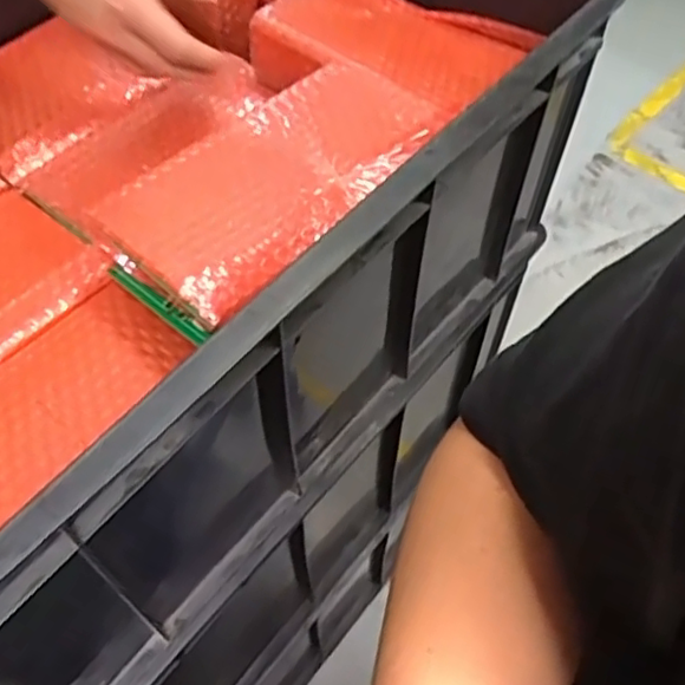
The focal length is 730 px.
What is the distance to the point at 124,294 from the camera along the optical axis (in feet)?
1.431

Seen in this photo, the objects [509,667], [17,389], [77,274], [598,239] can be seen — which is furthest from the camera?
[598,239]

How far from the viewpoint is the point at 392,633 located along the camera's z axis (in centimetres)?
26.9

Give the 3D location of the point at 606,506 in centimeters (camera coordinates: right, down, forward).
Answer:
(8.4, 5.2, 23.3)

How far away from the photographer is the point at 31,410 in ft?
1.276

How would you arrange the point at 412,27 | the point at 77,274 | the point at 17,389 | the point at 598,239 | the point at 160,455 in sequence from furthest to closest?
the point at 598,239 > the point at 412,27 > the point at 77,274 > the point at 17,389 > the point at 160,455

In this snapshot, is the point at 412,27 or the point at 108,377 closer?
the point at 108,377

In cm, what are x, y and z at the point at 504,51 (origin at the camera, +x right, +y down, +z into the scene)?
(11.3, -20.3, 51.1)

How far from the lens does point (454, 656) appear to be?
0.257 metres

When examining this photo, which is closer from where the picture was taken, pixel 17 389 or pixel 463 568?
pixel 463 568

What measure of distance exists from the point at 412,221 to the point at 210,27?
11.06 inches

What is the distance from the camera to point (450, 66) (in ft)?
1.625

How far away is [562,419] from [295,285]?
14.2cm

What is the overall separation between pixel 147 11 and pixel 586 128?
1.352 meters

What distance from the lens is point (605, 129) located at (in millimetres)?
1612

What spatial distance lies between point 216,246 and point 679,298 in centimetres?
24.4

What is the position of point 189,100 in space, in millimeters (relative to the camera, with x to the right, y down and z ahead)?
(-114, -181, 549)

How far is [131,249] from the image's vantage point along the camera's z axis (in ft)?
1.249

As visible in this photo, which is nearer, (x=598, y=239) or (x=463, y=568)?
(x=463, y=568)

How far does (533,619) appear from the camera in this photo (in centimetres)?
26.5

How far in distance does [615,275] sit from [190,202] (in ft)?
0.755

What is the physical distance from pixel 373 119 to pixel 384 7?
0.153 meters

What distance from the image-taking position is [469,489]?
0.964 ft
